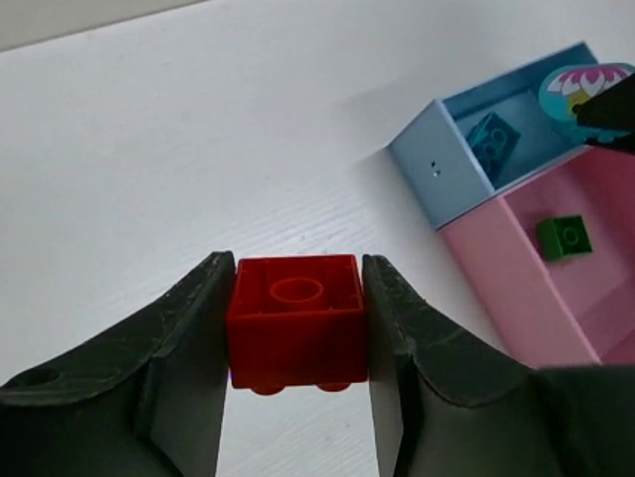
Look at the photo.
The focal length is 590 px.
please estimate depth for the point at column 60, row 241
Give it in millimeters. The camera is 343 mm from the point at column 60, row 241.
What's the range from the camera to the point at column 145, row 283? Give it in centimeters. I'd say 35.4 cm.
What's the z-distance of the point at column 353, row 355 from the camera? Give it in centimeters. Roughly 13.2 cm.
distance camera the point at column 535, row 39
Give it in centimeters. Its depth is about 53.7 cm.
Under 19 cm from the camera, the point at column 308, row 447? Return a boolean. false
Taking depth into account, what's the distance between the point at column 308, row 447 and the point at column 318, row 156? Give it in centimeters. 19.5 cm or so.
